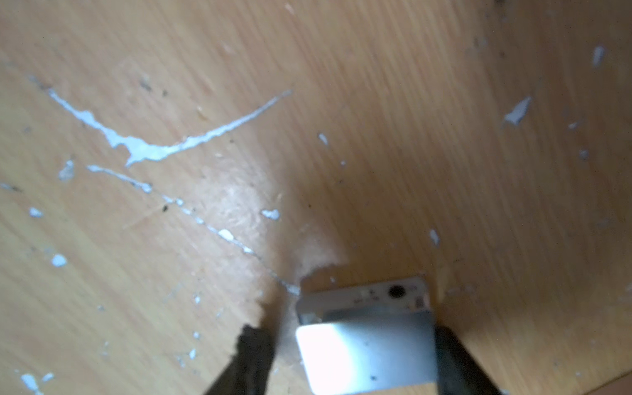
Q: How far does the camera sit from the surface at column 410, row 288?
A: Estimated at 3.2 in.
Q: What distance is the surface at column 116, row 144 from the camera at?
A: The depth is 3.1 in.
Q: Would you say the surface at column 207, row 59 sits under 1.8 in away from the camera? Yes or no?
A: No
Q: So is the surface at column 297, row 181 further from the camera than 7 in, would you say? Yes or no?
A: No
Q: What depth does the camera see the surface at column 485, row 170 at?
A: 2.8 in, roughly.
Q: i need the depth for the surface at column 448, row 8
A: Depth: 2.3 in.
